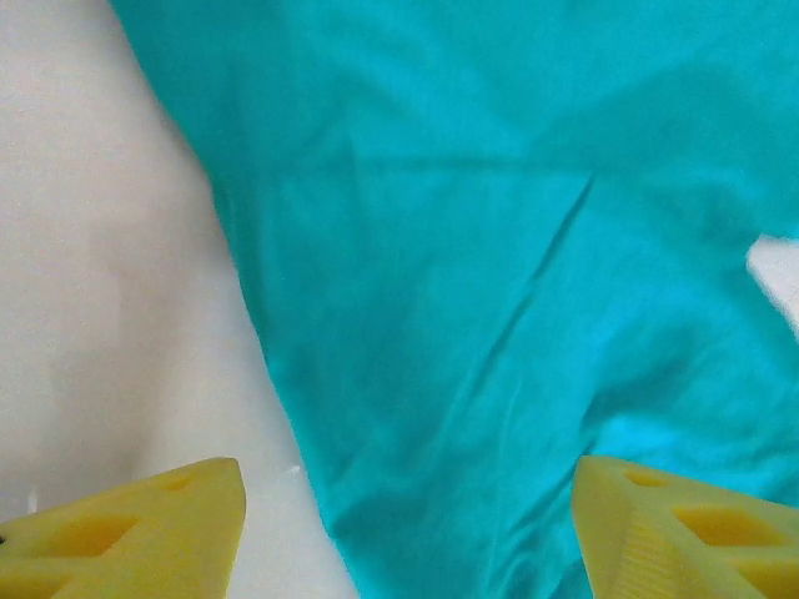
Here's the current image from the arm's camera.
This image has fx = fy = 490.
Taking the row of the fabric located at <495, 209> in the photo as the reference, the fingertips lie below it.
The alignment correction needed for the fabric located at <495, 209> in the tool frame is 0.02 m to the right and 0.04 m up.
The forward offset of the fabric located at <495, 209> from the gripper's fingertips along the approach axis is 0.06 m.
